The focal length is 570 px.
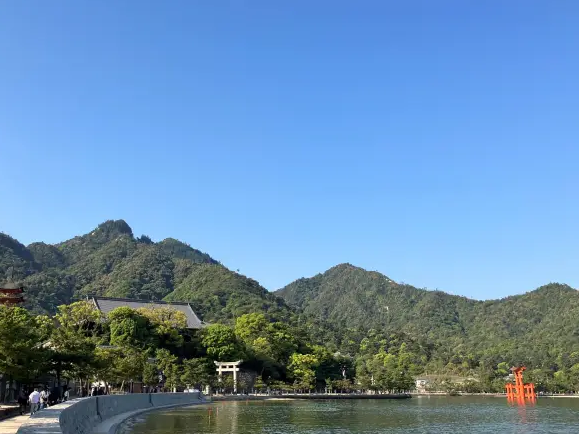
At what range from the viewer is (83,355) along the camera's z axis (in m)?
44.5

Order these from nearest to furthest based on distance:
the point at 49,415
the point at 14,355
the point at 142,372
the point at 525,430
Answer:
the point at 49,415, the point at 14,355, the point at 525,430, the point at 142,372

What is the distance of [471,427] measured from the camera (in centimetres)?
4415

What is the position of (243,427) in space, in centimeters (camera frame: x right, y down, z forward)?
(-309, 1384, 3816)

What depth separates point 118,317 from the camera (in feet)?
259

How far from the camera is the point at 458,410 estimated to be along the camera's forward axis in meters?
66.5

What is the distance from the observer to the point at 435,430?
1591 inches

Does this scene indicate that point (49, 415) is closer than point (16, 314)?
Yes

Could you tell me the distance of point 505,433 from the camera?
4010 cm

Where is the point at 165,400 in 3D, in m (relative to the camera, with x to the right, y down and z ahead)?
(-12.67, 18.60, 58.27)

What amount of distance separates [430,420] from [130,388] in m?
37.2

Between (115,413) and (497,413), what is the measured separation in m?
41.5

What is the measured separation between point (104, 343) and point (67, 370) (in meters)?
34.1

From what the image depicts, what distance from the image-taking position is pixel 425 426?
4333 centimetres

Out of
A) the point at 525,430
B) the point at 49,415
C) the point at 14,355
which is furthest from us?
the point at 525,430

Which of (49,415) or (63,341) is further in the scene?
(63,341)

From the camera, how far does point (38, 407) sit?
29135mm

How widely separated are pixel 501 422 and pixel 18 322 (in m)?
39.4

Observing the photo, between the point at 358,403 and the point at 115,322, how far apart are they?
115 feet

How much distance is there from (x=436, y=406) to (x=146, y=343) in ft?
128

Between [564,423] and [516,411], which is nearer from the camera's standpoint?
[564,423]

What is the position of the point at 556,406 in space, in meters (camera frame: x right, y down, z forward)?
(36.52, 25.88, 81.40)

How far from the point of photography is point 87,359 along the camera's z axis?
1773 inches
